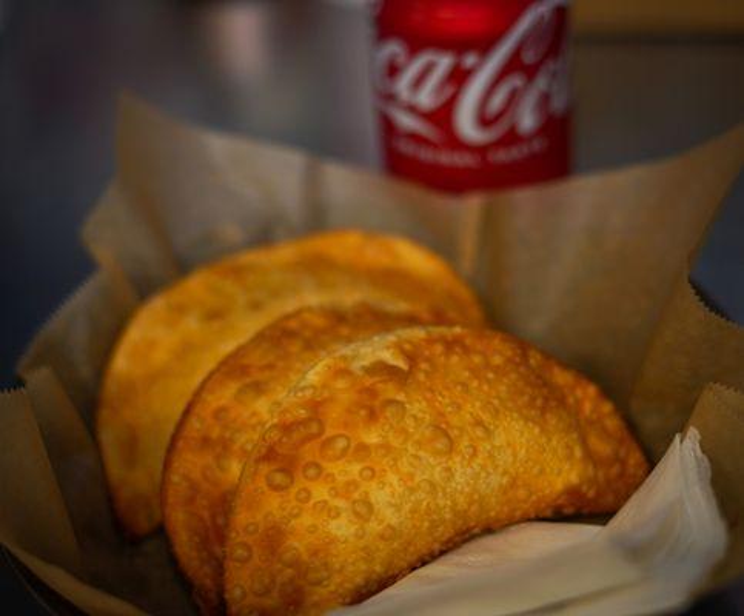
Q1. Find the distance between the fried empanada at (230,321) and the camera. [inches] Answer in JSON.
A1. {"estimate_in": 20.9}

